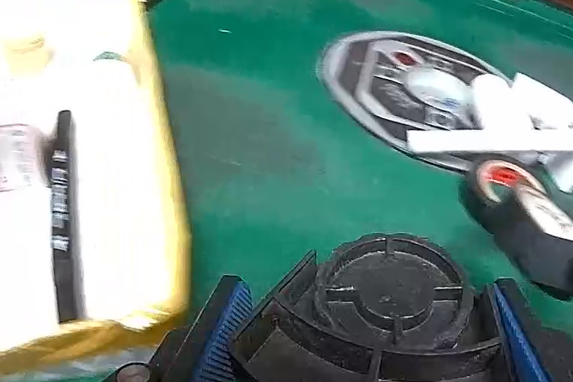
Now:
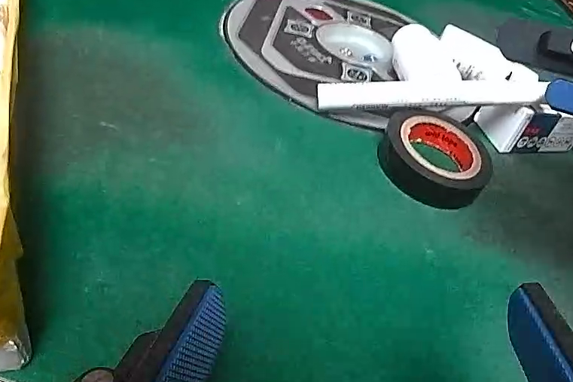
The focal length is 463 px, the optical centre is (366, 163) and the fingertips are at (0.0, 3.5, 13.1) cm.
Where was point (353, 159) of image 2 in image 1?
[439, 197]
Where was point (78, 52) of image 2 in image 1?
[191, 91]
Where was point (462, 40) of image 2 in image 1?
[532, 88]
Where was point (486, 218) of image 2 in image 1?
[550, 251]
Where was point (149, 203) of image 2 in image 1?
[269, 232]
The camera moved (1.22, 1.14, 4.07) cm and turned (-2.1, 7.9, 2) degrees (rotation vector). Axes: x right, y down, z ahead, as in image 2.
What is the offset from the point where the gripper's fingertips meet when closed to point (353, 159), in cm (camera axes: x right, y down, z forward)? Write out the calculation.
Match in image 1: (439, 197)
Lens distortion: too large to triangulate
Depth ≈ 23.2 cm
Right of the camera = (x − centre x) × depth / focal length = (353 − 366) × 23.2 / 463 = -0.7 cm
Down from the camera = (y − centre y) × depth / focal length = (159 − 163) × 23.2 / 463 = -0.2 cm
Offset = (right, down, depth) − fingertips = (-0.7, -0.2, 23.2) − (0.0, 3.5, 13.1) = (-0.7, -3.7, 10.1) cm
Between the fingers? no
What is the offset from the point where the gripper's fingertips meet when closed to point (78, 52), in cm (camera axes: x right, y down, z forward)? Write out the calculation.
Match in image 1: (191, 91)
Lens distortion: too large to triangulate
Depth ≈ 22.1 cm
Right of the camera ≈ -16.3 cm
Down from the camera ≈ -6.3 cm
Offset = (right, down, depth) − fingertips = (-16.3, -6.3, 22.1) − (0.0, 3.5, 13.1) = (-16.3, -9.8, 9.0) cm
Between the fingers? no
